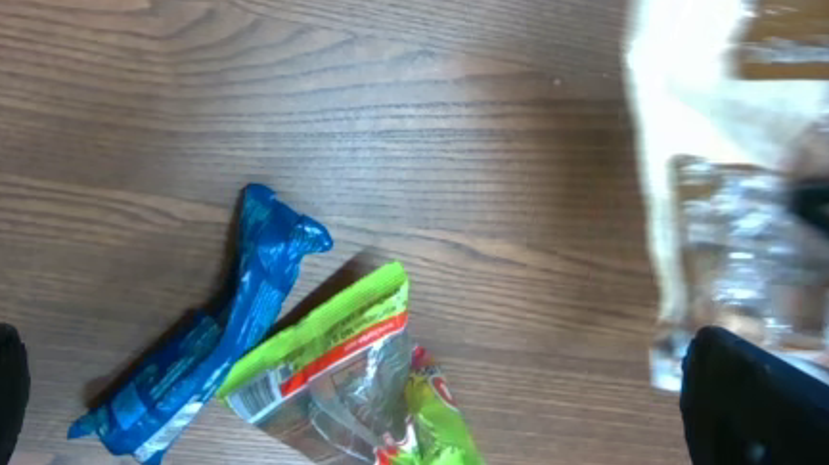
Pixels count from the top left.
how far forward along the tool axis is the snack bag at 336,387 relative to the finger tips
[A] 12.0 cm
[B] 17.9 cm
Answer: B
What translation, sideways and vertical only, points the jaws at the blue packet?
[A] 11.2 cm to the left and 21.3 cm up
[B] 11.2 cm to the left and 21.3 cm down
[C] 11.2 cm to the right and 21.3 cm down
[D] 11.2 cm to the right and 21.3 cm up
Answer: B
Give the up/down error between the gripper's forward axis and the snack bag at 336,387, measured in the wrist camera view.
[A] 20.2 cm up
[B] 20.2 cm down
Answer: B
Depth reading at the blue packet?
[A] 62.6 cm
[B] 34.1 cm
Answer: B
